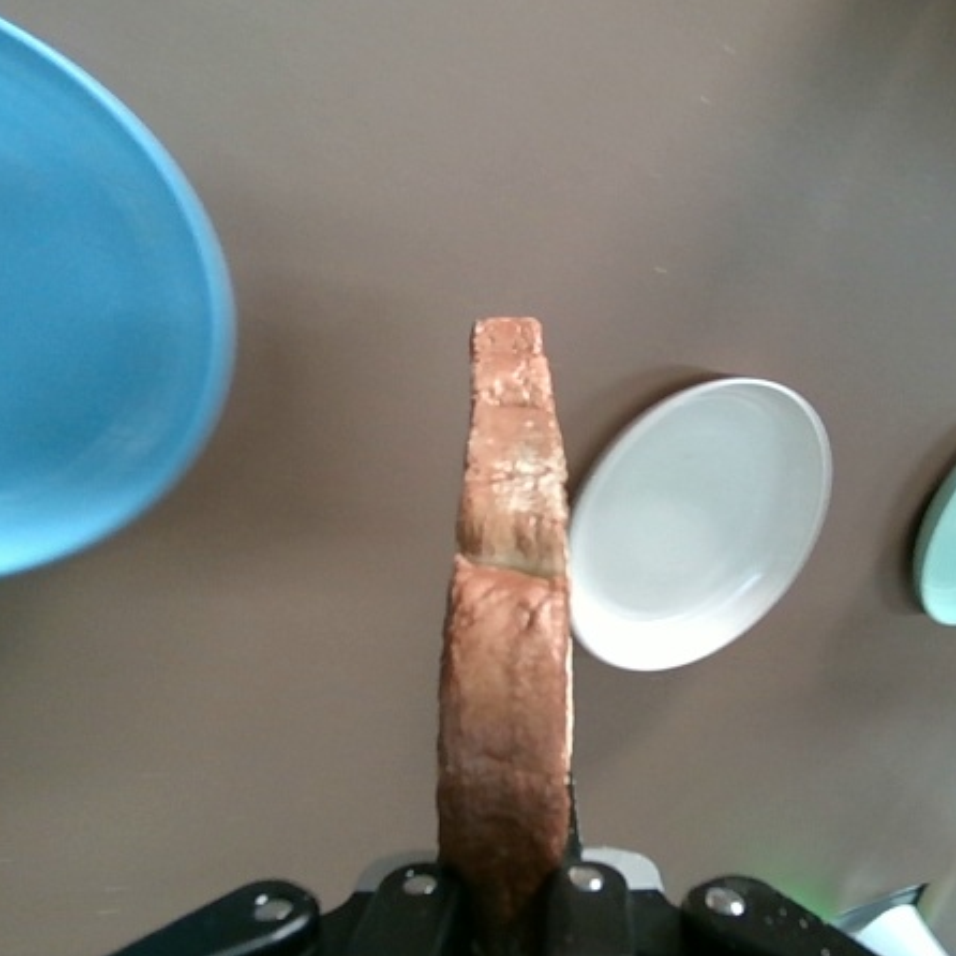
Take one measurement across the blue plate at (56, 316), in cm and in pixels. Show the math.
Real span ≈ 17.8 cm
Edge pixels: (55, 52), (55, 558)
Span in pixels = 558 - 52 = 506 px
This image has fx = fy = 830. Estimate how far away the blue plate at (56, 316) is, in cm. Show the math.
Depth = focal length * real span / span in pixels = 830 * 17.8 / 506 = 29.2 cm
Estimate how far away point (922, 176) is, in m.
0.500
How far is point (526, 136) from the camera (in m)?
0.368
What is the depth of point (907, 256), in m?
0.523
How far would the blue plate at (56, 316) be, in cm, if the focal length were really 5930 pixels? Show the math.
Depth = focal length * real span / span in pixels = 5930 * 17.8 / 506 = 208.6 cm
